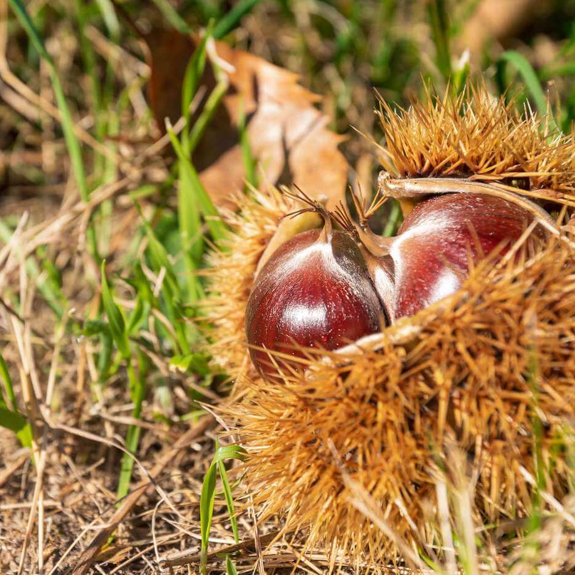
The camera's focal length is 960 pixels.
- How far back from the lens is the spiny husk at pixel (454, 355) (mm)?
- 142 mm
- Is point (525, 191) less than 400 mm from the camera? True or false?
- True
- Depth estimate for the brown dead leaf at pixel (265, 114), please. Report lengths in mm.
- 236 mm
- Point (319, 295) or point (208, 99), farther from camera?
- Point (208, 99)
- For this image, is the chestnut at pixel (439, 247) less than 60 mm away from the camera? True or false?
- False
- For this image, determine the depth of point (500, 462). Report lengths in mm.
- 142 mm
